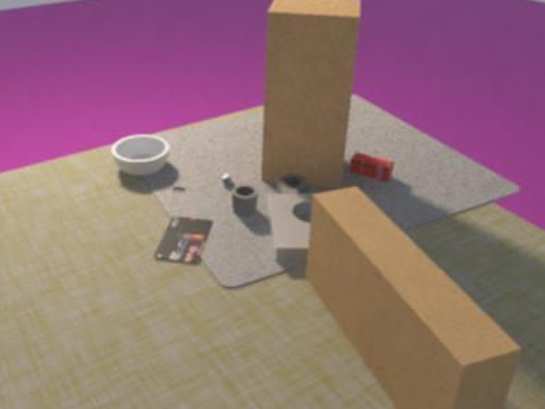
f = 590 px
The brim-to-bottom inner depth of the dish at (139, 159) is 1.0 in.
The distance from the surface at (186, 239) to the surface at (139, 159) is 8.5 in.
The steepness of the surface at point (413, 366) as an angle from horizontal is 90 degrees.
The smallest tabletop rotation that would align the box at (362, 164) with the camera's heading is 63 degrees.
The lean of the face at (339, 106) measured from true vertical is 0 degrees.
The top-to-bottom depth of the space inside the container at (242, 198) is 1.1 in.
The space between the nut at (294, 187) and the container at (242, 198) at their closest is 1.6 in.
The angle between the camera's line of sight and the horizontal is 33 degrees.
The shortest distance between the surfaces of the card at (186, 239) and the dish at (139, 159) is 4.3 in.
